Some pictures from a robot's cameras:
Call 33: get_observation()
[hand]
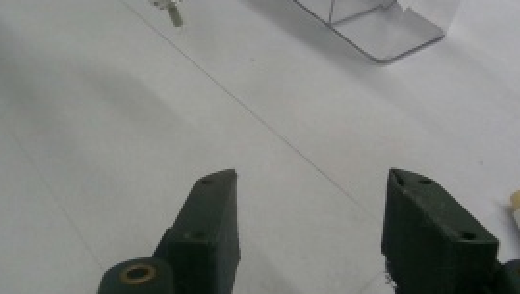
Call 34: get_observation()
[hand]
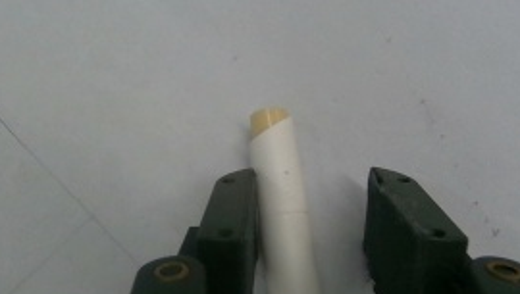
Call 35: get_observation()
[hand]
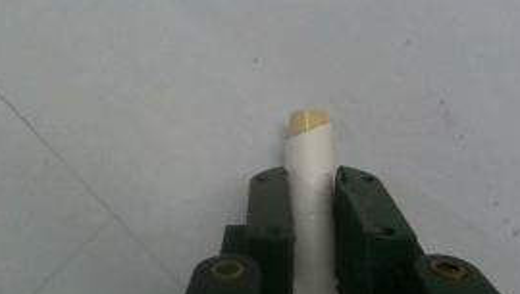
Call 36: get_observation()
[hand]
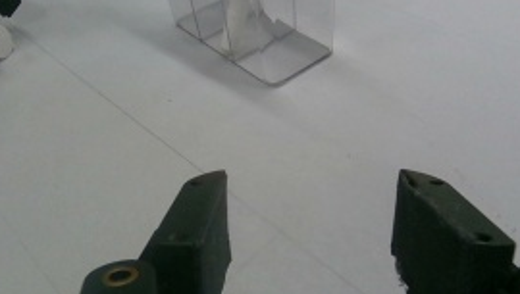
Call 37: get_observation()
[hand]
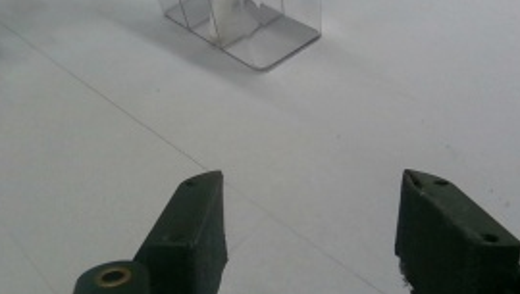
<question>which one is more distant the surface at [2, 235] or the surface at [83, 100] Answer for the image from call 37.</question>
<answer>surface at [83, 100]</answer>
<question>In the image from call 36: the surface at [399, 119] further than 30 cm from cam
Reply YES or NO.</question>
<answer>NO.</answer>
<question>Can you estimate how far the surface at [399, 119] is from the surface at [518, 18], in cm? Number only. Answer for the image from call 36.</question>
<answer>14.4</answer>
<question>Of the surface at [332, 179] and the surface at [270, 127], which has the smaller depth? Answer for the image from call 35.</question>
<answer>surface at [332, 179]</answer>
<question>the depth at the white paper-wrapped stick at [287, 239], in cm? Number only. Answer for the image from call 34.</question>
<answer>9.9</answer>
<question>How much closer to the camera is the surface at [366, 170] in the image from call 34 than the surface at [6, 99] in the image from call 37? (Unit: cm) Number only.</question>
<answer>18.3</answer>
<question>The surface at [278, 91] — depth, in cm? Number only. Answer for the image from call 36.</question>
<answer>27.5</answer>
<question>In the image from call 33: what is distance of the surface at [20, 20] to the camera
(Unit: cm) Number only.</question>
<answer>24.7</answer>
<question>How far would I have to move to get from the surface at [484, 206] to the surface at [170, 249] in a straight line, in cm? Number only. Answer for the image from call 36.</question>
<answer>17.6</answer>
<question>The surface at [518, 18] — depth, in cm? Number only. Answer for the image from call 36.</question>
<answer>30.3</answer>
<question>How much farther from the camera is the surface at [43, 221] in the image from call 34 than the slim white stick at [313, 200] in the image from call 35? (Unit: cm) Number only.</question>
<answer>2.6</answer>
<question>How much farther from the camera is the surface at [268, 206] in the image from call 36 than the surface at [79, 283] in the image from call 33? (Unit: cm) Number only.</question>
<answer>6.8</answer>
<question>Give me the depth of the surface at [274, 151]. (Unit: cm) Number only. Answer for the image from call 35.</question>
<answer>11.8</answer>
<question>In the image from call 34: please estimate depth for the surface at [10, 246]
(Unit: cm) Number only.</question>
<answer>11.0</answer>
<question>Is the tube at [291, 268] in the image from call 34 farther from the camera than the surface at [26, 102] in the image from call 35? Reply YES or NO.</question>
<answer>NO.</answer>
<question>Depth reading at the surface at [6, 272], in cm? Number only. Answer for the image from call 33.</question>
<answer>14.6</answer>
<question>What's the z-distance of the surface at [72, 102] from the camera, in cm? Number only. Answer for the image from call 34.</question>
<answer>12.3</answer>
